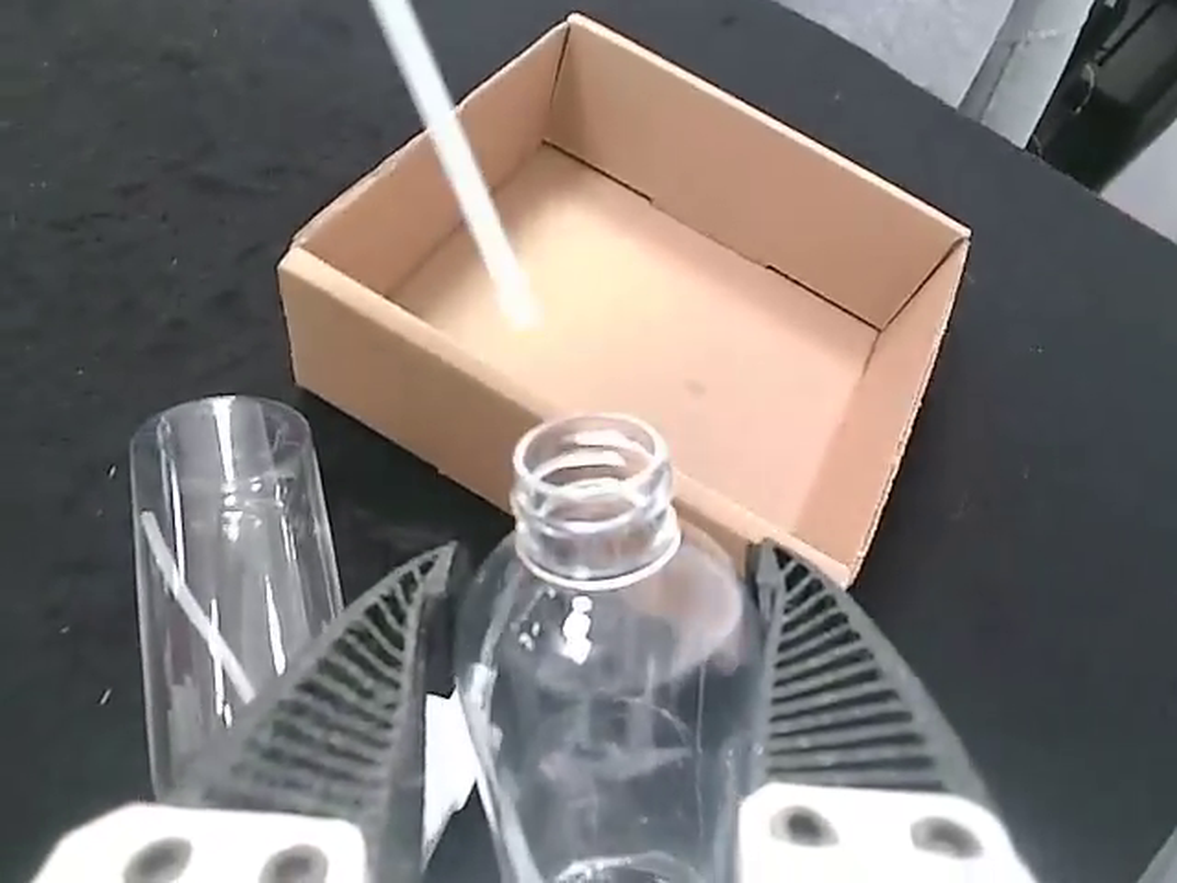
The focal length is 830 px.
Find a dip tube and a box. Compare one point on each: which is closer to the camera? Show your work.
Dip tube: pixel (453, 159), depth ≈ 26.2 cm
Box: pixel (681, 311), depth ≈ 29.7 cm
Depths: 26.2 < 29.7
Closer: dip tube
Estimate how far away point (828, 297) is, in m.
0.315
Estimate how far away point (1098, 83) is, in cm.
129.5
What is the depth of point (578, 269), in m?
0.297
